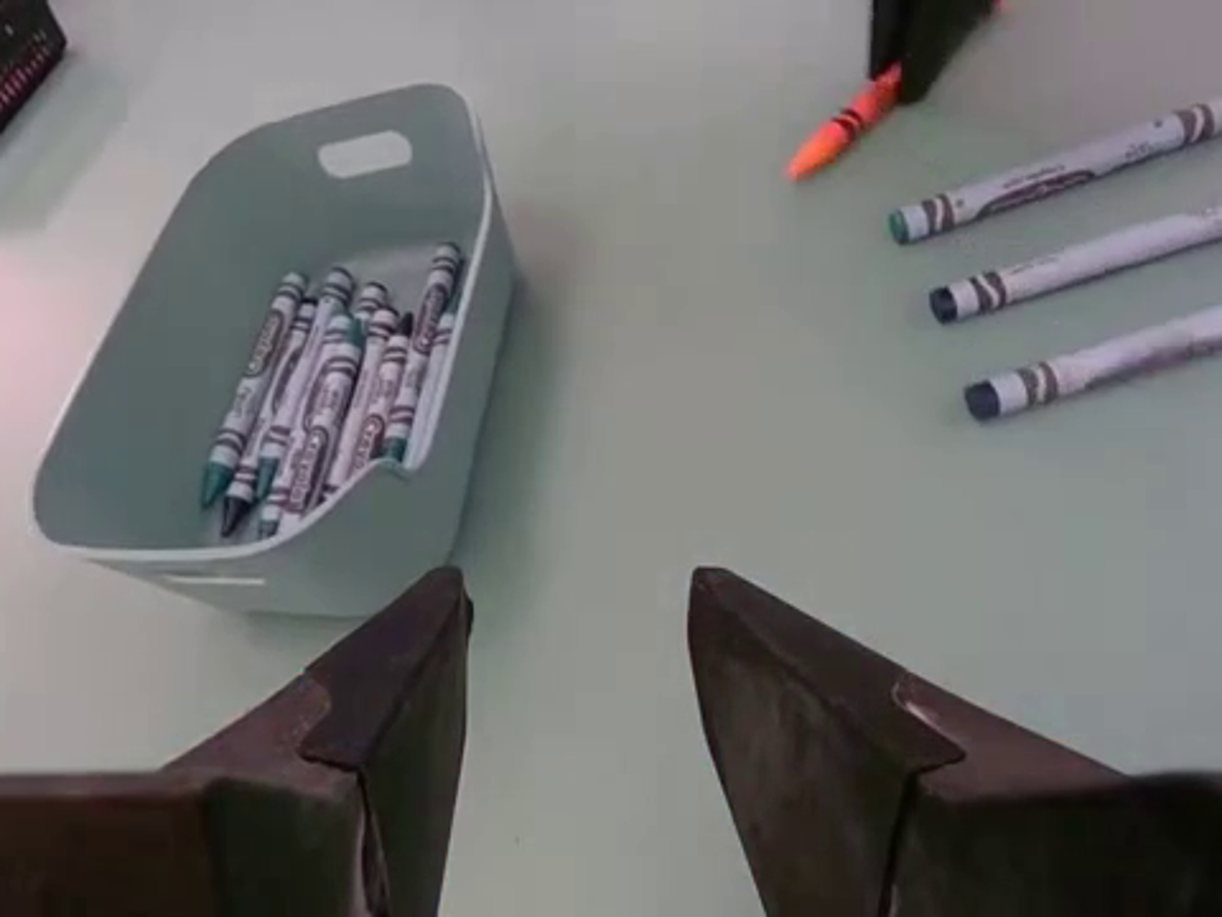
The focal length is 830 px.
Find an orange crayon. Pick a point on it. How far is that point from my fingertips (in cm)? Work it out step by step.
Where the fingertips would meet: at (577, 609), depth: about 11.0 cm
Orange crayon: at (854, 123), depth: about 24.9 cm
Ahead = object depth - fingertip depth = 24.9 - 11.0 = 13.9 cm
Right of the fingertips: about 9.7 cm
Down from the fingertips: about -12.3 cm
Total distance = sqrt(ahead^2 + right^2 + down^2) = sqrt(13.9^2 + 9.7^2 + (-12.3)^2) = 20.9 cm
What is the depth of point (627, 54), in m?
0.32
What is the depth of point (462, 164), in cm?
25.3
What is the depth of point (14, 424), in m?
0.34
